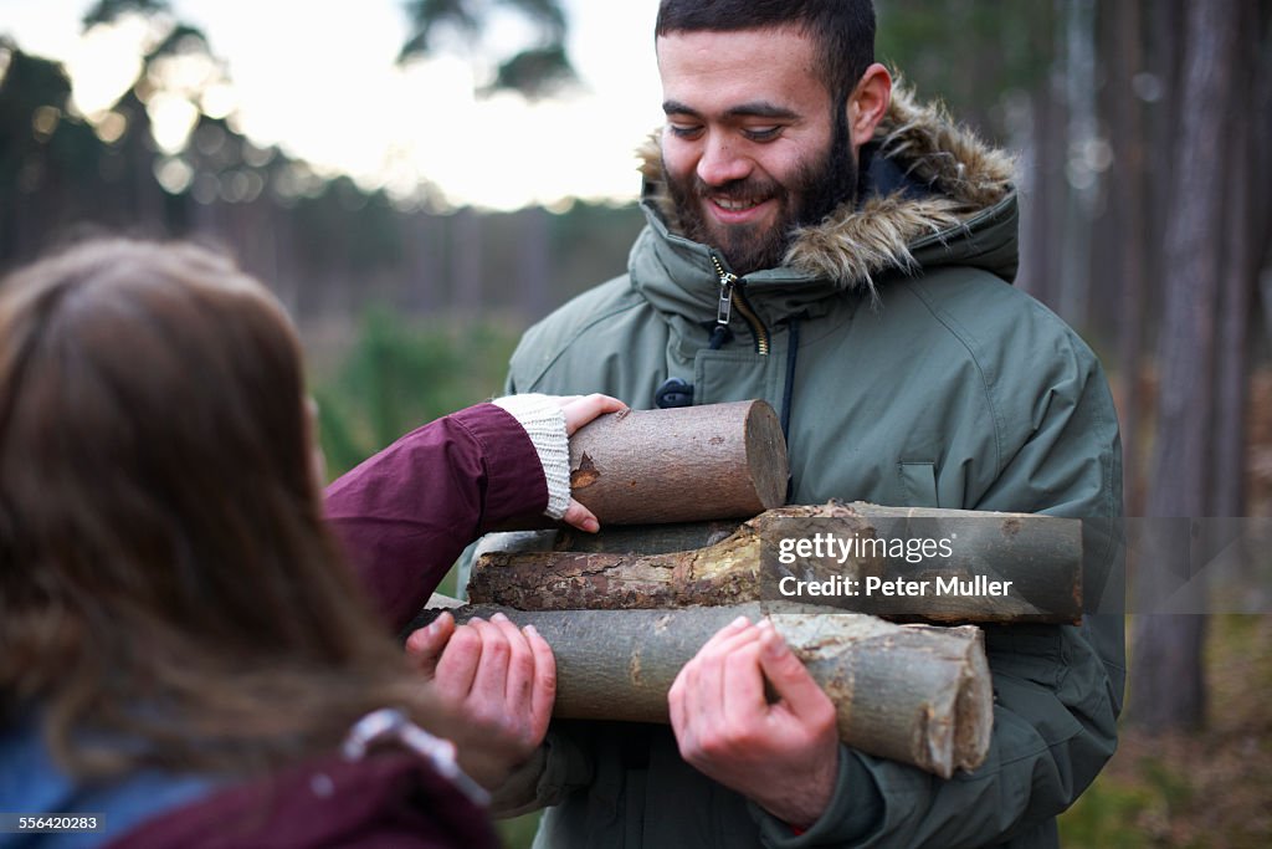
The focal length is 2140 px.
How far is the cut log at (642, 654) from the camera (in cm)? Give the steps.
Endpoints: (408, 625), (993, 702)
Actual size ≈ 37.6 cm
Size in pixels = √((993 − 408)² + (702 − 625)²) = 590 px
Distance = focal length × actual size ÷ size in pixels = 2140 × 37.6 ÷ 590 = 136.4 cm
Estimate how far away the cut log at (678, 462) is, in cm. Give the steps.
Endpoints: (571, 475), (788, 459)
Actual size ≈ 15.0 cm
Size in pixels = √((788 − 571)² + (475 − 459)²) = 218 px
Distance = focal length × actual size ÷ size in pixels = 2140 × 15.0 ÷ 218 = 147.2 cm
